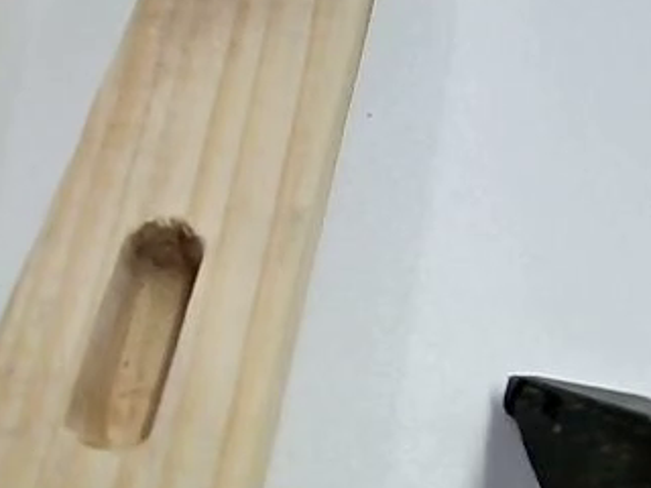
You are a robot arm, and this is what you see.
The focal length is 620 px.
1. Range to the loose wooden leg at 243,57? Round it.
0.10 m
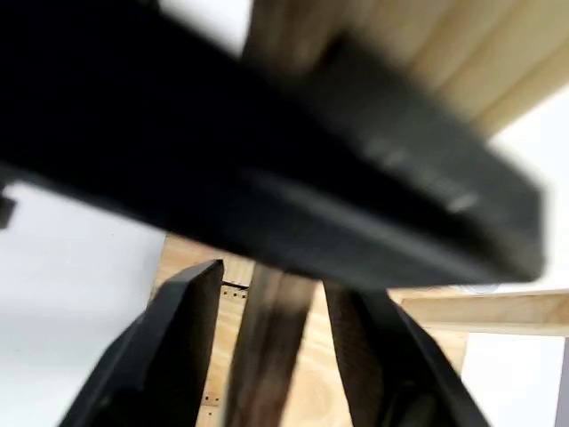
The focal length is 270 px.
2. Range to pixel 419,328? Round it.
0.07 m
